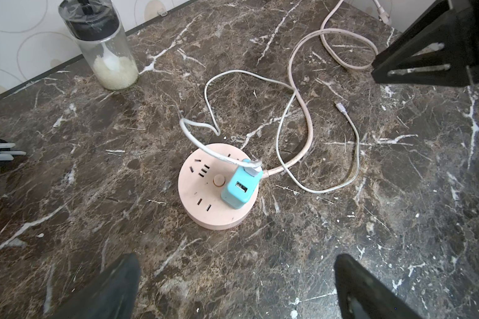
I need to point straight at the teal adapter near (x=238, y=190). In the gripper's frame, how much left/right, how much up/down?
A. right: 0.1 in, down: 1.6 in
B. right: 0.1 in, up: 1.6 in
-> A
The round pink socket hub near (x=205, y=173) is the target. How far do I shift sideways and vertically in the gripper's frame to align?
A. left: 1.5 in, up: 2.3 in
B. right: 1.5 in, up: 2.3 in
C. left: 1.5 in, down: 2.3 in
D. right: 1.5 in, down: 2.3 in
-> C
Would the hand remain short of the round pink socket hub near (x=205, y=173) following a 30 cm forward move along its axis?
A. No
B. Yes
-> A
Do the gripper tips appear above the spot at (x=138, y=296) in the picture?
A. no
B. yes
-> B
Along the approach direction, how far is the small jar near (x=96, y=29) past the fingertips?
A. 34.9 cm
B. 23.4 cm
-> B
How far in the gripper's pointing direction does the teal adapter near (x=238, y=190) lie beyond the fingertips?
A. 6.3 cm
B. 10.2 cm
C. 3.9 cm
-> B
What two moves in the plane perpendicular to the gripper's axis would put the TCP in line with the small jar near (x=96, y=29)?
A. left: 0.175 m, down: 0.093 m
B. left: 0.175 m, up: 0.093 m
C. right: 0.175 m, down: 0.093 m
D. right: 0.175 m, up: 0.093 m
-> B
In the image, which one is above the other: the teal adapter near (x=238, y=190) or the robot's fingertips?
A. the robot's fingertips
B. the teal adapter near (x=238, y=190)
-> B
